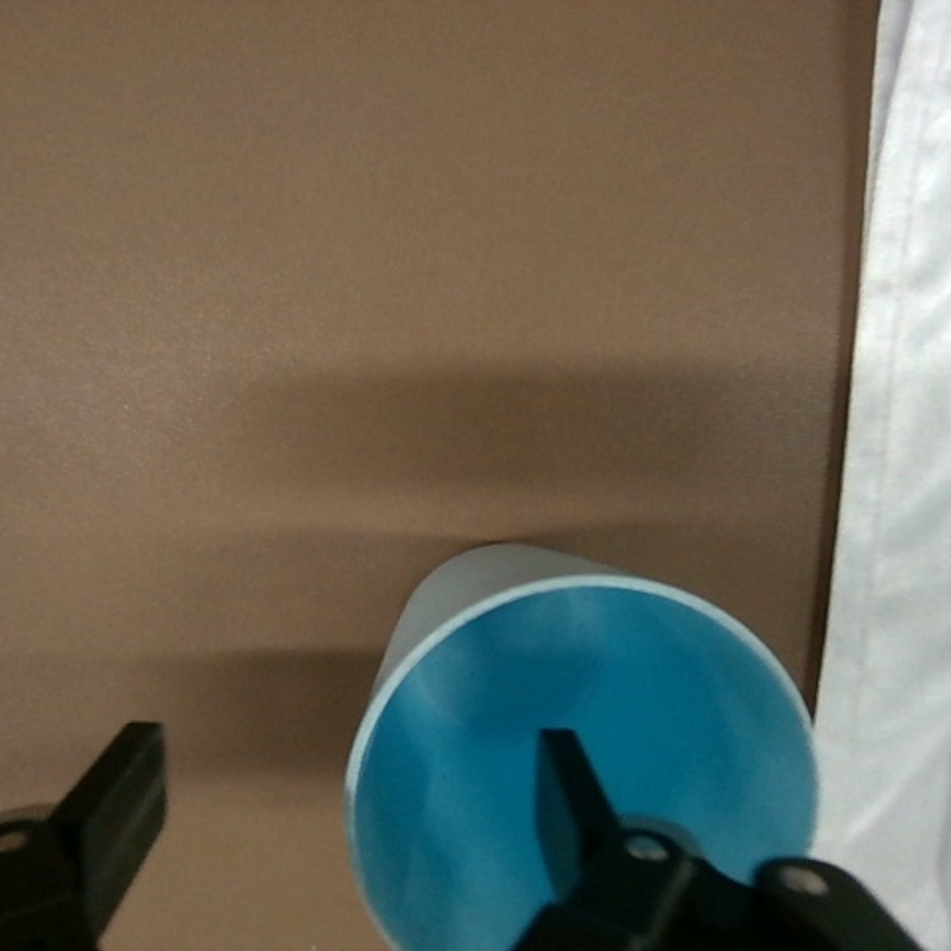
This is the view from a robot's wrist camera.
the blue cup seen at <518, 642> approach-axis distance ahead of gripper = 4.2 cm.
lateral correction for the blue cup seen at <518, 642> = Right: 4.2 cm.
